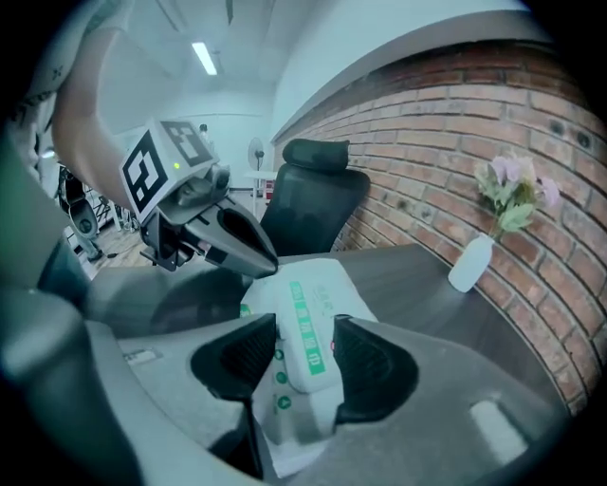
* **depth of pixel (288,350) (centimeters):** 9.9
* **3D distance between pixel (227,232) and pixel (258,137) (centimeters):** 418.6
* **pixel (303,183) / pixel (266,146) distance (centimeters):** 357.8
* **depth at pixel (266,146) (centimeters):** 329.9
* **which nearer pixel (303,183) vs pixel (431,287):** pixel (431,287)
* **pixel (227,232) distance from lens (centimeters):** 13.4
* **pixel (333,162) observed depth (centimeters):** 58.0
